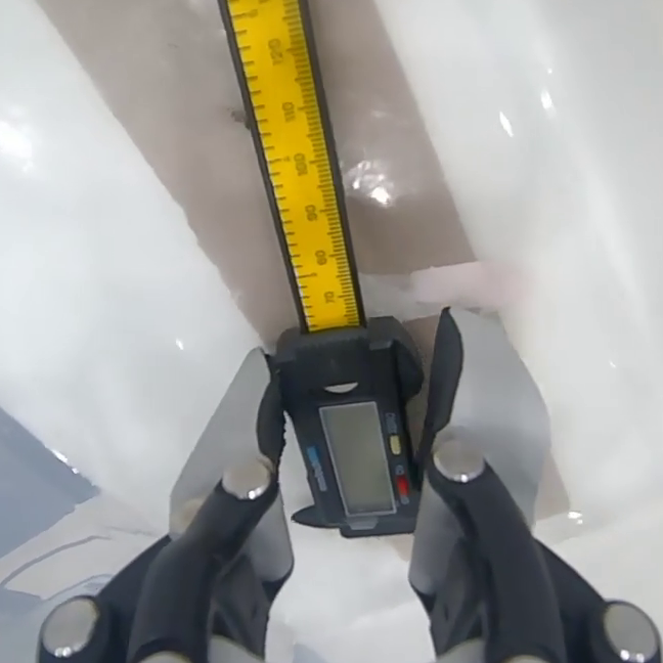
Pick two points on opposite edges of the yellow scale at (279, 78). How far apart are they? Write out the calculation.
Actual span ≈ 1.5 cm
Edge pixels: (242, 90), (317, 74)
Span in pixels = √((317 − 242)² + (90 − 74)²) = 77 px
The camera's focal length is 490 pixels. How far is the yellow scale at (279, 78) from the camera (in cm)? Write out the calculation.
Distance = focal length × actual span ÷ span in pixels = 490 × 1.5 ÷ 77 = 9.5 cm
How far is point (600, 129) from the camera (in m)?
0.105
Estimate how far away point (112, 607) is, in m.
0.072
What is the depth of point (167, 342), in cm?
13.1
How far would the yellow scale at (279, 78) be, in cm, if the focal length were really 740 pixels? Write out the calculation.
Distance = focal length × actual span ÷ span in pixels = 740 × 1.5 ÷ 77 = 14.4 cm
